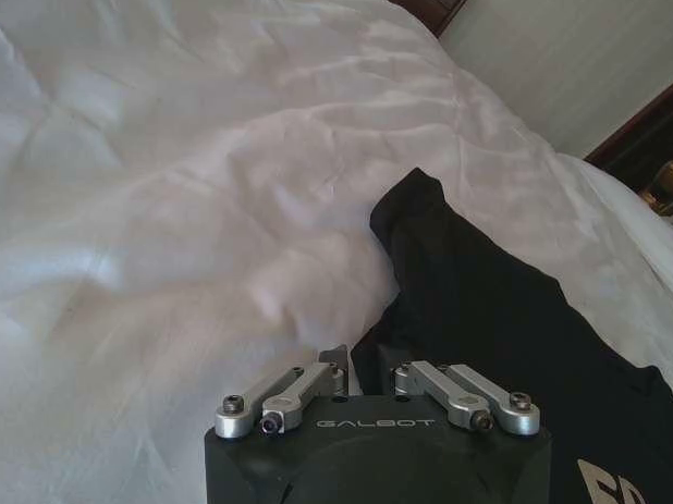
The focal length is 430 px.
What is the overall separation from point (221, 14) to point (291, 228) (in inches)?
10.57

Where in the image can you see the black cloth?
(468,321)

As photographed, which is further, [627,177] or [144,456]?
[627,177]

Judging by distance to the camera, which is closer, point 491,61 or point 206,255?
point 206,255

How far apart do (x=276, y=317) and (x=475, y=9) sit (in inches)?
135.28

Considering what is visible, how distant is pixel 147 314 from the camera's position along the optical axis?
0.544 ft

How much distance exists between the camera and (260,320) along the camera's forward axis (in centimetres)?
19.3

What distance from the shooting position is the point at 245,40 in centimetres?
40.6

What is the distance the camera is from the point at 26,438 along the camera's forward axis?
11.9cm

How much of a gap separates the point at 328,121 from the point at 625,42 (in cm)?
352.2

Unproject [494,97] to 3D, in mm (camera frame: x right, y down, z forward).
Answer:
(489, -477, 1325)

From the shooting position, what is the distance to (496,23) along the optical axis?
3.025 metres

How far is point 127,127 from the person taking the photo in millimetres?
237

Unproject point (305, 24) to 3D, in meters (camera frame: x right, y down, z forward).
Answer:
(-0.039, -0.288, 0.547)

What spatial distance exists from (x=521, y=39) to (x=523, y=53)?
98 millimetres

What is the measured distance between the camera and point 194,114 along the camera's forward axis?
285mm

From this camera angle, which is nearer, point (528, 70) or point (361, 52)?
point (361, 52)

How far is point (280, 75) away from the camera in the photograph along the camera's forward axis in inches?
16.44
